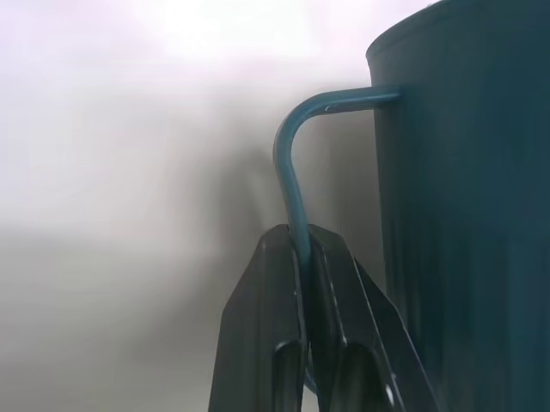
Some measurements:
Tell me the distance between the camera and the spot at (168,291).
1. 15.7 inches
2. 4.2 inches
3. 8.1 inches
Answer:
2. 4.2 inches
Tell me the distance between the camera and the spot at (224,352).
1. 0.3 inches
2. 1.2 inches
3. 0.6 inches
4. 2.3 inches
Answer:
4. 2.3 inches
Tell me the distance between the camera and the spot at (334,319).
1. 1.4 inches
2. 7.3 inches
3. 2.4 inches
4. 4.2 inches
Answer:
3. 2.4 inches
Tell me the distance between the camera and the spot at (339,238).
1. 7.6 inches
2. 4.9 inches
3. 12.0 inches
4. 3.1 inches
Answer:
4. 3.1 inches
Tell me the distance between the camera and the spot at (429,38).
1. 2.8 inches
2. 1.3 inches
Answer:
1. 2.8 inches
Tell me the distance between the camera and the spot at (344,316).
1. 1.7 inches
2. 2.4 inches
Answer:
2. 2.4 inches
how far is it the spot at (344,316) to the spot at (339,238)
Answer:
0.8 inches.
